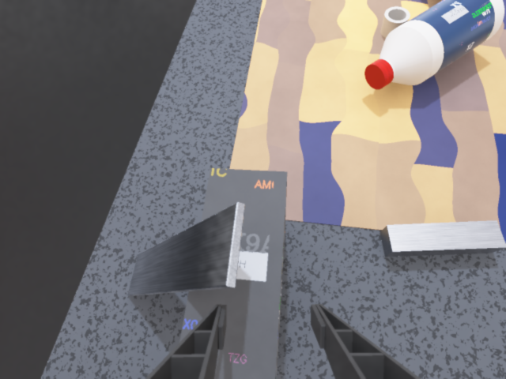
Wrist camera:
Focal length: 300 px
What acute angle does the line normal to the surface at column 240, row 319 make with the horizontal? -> Approx. 90 degrees
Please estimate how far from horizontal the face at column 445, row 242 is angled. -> Approx. 0 degrees
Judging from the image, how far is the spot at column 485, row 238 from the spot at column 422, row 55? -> Approx. 7.6 in
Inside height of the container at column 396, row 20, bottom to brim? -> Approx. 0.8 in
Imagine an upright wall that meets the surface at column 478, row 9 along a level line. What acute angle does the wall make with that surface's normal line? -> Approx. 24 degrees
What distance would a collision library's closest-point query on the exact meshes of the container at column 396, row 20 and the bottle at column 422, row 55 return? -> Approx. 0.7 in
